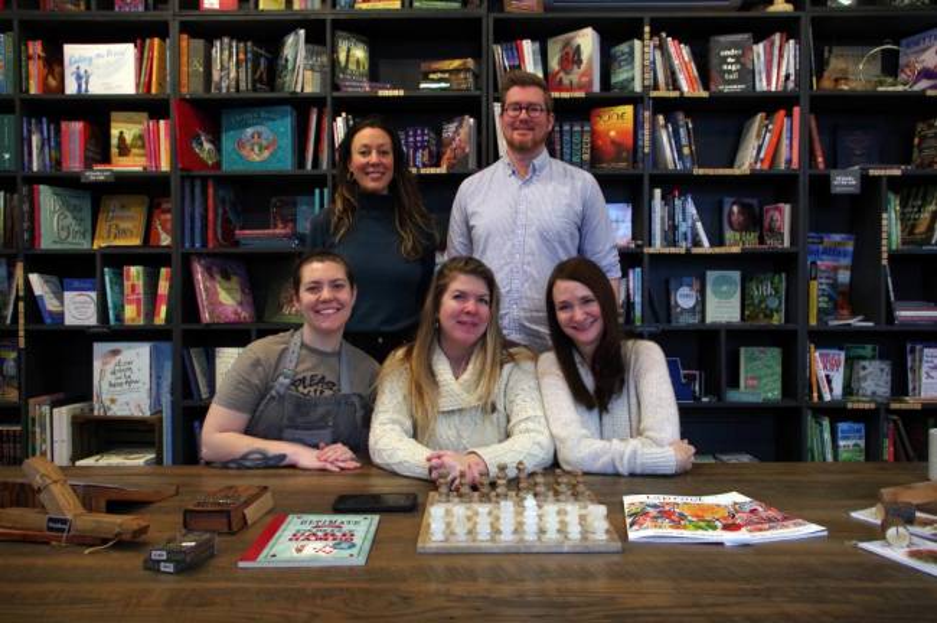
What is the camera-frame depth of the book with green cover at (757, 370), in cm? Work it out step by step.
Opposite edges: (762, 346), (762, 399)
Actual span across the view ≈ 24.3 cm
Apparent span = 399 − 346 = 53 px
Focal length ≈ 730 px
Depth = focal length × actual span / apparent span = 730 × 24.3 / 53 = 334.7 cm
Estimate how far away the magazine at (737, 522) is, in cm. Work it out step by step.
Opposite edges: (626, 528), (827, 528)
Actual span across the view ≈ 34.2 cm
Apparent span = 827 − 626 = 201 px
Depth = focal length × actual span / apparent span = 730 × 34.2 / 201 = 124.2 cm
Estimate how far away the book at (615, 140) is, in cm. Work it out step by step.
Opposite edges: (612, 106), (612, 169)
Actual span across the view ≈ 27.7 cm
Apparent span = 169 − 106 = 63 px
Depth = focal length × actual span / apparent span = 730 × 27.7 / 63 = 321.0 cm
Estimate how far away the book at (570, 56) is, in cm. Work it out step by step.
Opposite edges: (579, 29), (579, 93)
Actual span across the view ≈ 28.4 cm
Apparent span = 93 − 29 = 64 px
Depth = focal length × actual span / apparent span = 730 × 28.4 / 64 = 323.9 cm
